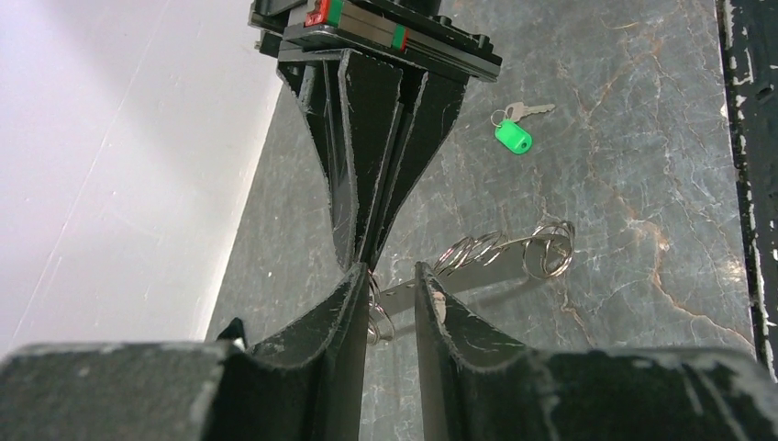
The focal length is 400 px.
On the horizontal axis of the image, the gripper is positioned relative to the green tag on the left.
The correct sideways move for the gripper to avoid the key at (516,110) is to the left.
